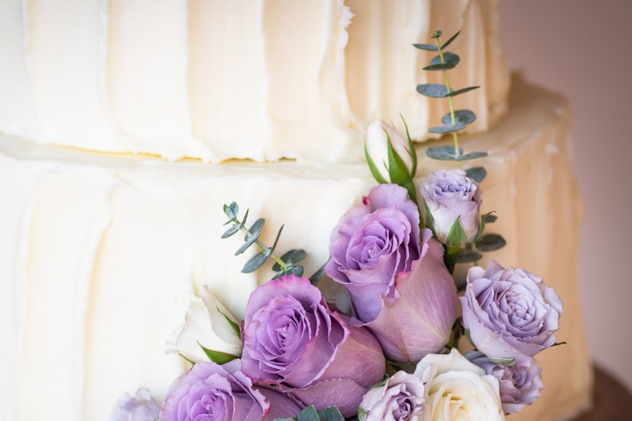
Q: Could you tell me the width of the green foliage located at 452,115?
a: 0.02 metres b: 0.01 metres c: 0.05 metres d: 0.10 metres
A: a
